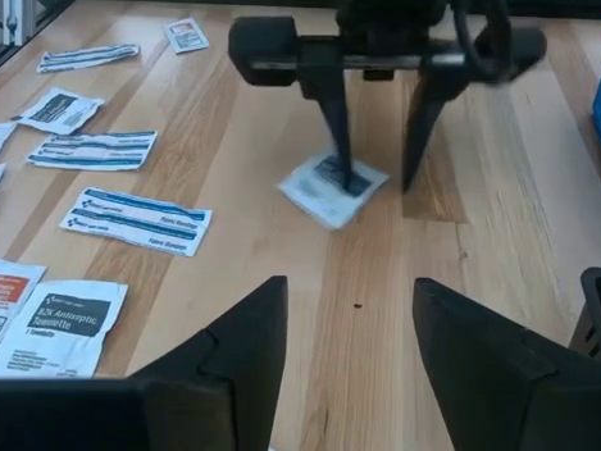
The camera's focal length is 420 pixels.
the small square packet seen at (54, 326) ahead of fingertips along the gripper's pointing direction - 8.3 cm
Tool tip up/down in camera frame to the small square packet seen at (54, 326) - down
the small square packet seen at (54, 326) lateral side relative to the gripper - left
